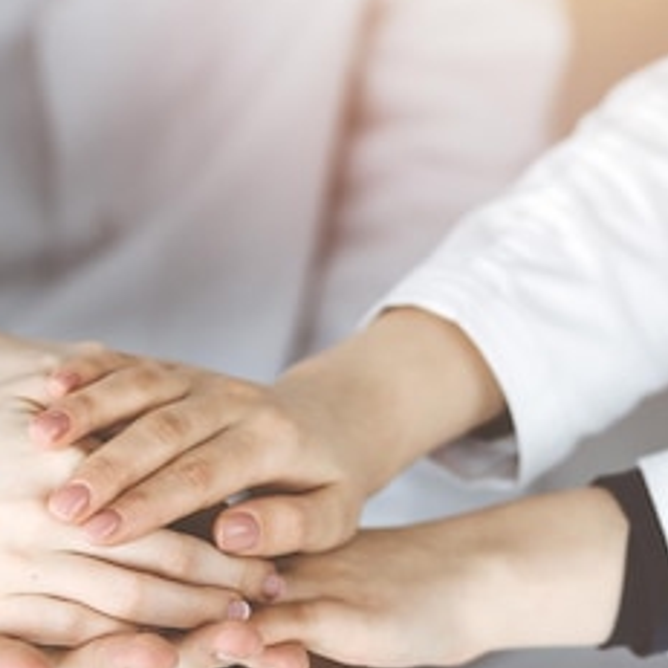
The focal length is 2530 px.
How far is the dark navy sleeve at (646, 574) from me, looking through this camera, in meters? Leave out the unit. 1.012
